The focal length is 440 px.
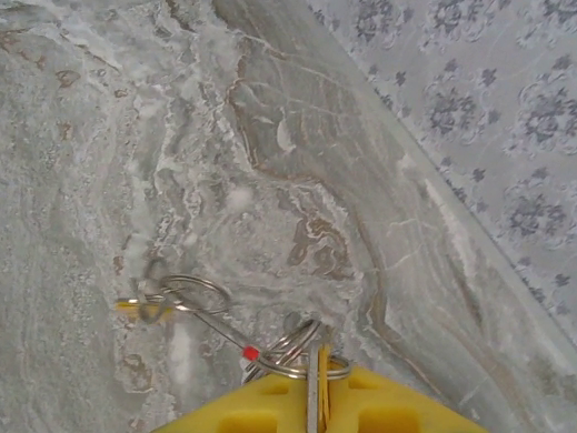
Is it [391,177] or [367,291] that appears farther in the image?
[391,177]

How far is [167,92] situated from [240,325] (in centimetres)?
18.0

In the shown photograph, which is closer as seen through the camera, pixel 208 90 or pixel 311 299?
pixel 311 299

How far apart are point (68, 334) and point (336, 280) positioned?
0.547 feet

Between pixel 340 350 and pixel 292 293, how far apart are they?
0.159 feet

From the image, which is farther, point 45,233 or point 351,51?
point 351,51

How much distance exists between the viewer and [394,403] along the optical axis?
72 millimetres

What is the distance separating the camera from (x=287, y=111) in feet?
1.181

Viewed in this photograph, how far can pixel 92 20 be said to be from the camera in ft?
1.089

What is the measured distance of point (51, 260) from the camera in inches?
9.75

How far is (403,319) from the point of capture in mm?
308

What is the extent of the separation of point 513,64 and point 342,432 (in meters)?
0.343

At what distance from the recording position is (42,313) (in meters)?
0.234

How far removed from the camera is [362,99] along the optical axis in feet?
1.310

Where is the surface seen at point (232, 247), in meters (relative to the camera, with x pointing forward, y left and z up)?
(0.288, 0.036, -0.020)

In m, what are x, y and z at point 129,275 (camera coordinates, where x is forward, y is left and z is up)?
(0.258, 0.093, -0.035)

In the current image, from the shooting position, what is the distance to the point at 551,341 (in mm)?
350
